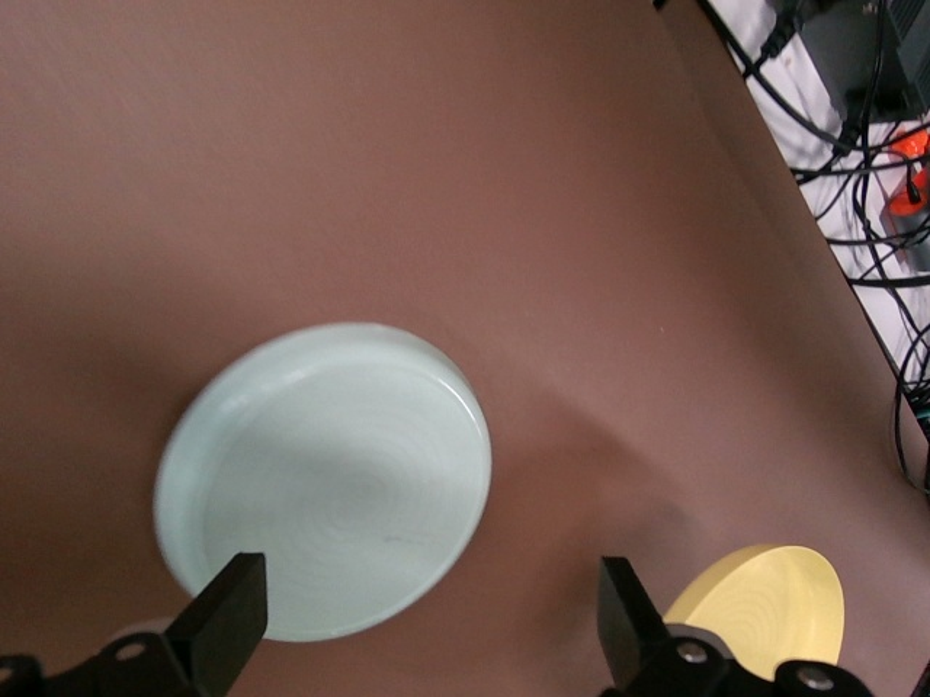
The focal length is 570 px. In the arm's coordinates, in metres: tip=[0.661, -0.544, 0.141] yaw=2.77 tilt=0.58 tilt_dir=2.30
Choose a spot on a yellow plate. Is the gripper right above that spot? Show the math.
Yellow plate: at (770, 598)
Where the gripper would land: (310, 407)
Offset right in the image ≈ 0.318 m
Offset up in the image ≈ -0.215 m
Image right, in the arm's axes = (cos(yaw), sin(yaw)) = (cos(2.77), sin(2.77)) = (-0.932, 0.363)
Image up, in the arm's axes = (-sin(yaw), cos(yaw)) = (-0.363, -0.932)
Move = offset right × image right + offset up × image up = 0.318 × (-0.932, 0.363) + (-0.215) × (-0.363, -0.932) = (-0.218, 0.316) m
New position = tip + move = (0.661, -0.544) + (-0.218, 0.316) = (0.443, -0.228) m
Length of the move = √((-0.218)² + 0.316²) = 0.384 m
Lined up (within 0.02 m)? 0.384 ≥ 0.02, so no
